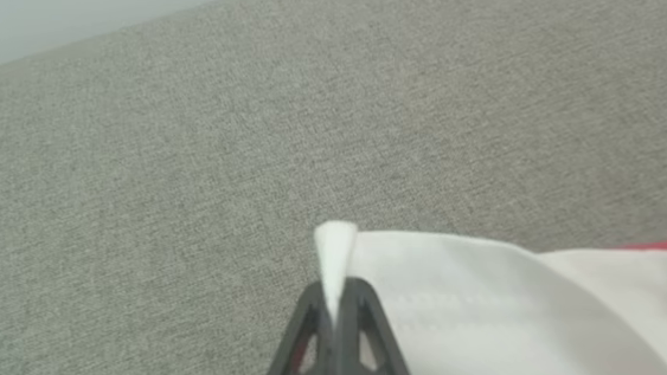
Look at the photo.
Tell me which of the surface at [177, 193] and the surface at [254, 65] sits nearer to the lens.
The surface at [177, 193].
Compute the norm of the vector from the surface at [248, 102] to the surface at [129, 96]. Measure in centimetres. Roughly is fine.
About 5 centimetres.
Which is closer to where the photo was taken from, the surface at [79, 99] or the surface at [42, 199]?
The surface at [42, 199].
I'd like to know the distance between the surface at [79, 99] and the surface at [254, 65]. Measure in centimetres. Roughly is fine.
About 8 centimetres.
Is the surface at [248, 102] farther from the camera than the surface at [238, 205]? Answer yes or no.
Yes.
